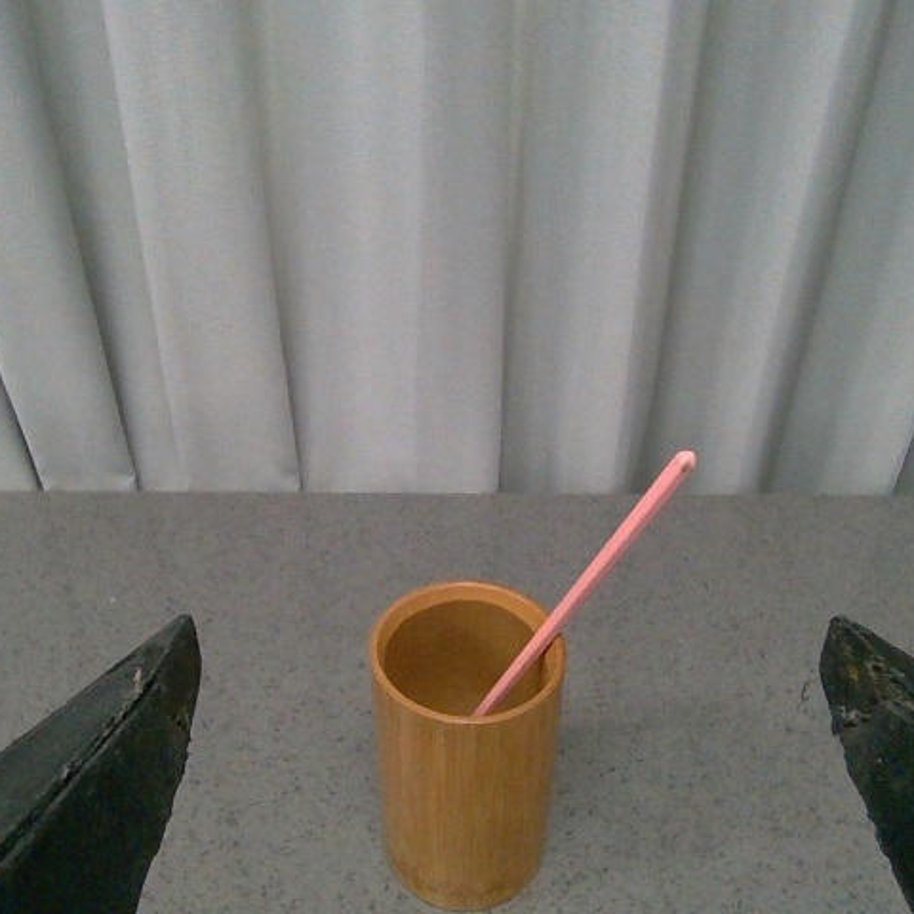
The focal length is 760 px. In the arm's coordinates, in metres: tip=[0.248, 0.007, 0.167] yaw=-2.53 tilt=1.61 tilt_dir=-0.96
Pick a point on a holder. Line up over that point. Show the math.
Holder: pixel (469, 749)
Where the gripper would land: below the picture
Gap right in the picture ~ 0.000 m
Gap up in the picture ~ 0.123 m
Picture right, in the arm's axes = (cos(yaw), sin(yaw)) = (cos(-2.53), sin(-2.53)) = (-0.819, -0.574)
Picture up, in the arm's axes = (-sin(yaw), cos(yaw)) = (0.574, -0.819)
Move = gap right * picture right + gap up * picture up = 0.000 * (-0.819, -0.574) + 0.123 * (0.574, -0.819) = (0.071, -0.101) m
Target = tip + move = (0.248, 0.007) + (0.071, -0.101) = (0.319, -0.094) m
Length of the move = sqrt(0.071**2 + (-0.101)**2) = 0.123 m
Already lined up (within 0.02 m)? 0.123 >= 0.02, so no
